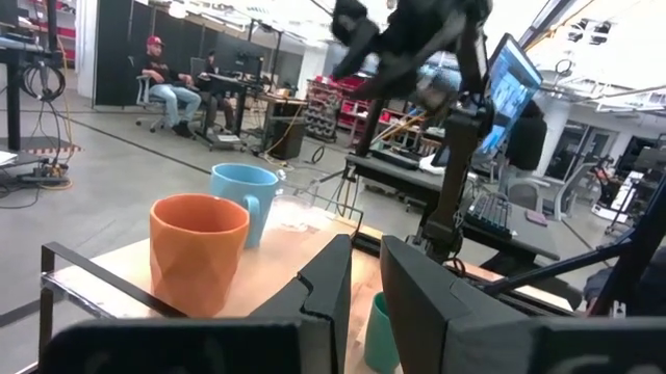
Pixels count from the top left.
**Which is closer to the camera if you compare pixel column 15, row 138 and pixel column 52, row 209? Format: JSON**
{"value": "pixel column 52, row 209"}

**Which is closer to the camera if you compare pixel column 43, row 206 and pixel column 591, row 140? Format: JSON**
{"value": "pixel column 43, row 206"}

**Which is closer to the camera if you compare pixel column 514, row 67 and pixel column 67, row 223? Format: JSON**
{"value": "pixel column 514, row 67"}

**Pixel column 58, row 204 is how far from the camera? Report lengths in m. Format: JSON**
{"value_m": 2.38}

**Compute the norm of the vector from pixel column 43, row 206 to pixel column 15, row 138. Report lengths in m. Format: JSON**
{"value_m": 1.02}

